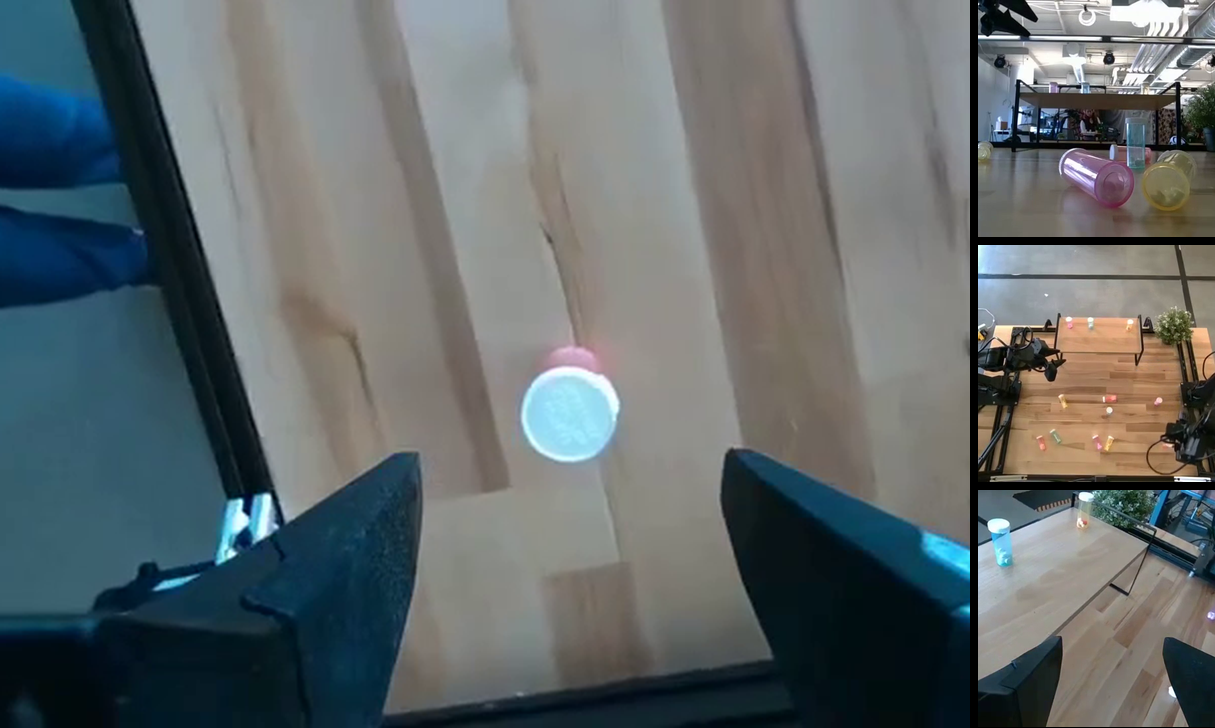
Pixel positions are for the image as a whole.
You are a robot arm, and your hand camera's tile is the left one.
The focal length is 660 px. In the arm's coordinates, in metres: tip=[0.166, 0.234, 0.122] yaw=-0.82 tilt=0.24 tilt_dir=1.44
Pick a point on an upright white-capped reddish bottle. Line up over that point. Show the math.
Upright white-capped reddish bottle: at (570, 414)
Going straight down, the gripper lands at: (600, 388)
Error right in the picture ≈ -0.008 m
Error up in the picture ≈ -0.008 m
Picture right, in the arm's axes = (cos(yaw), sin(yaw)) = (cos(-0.82), sin(-0.82)) = (0.682, -0.731)
Picture up, in the arm's axes = (-sin(yaw), cos(yaw)) = (0.731, 0.682)
Move = error right × picture right + error up × picture up = -0.008 × (0.682, -0.731) + (-0.008) × (0.731, 0.682) = (-0.011, 0.000) m
New position = tip + move = (0.166, 0.234) + (-0.011, 0.000) = (0.155, 0.234) m
Length of the move = √((-0.011)² + 0.000²) = 0.011 m
Lined up before the move (within 0.02 m)? 0.011 < 0.02, so yes
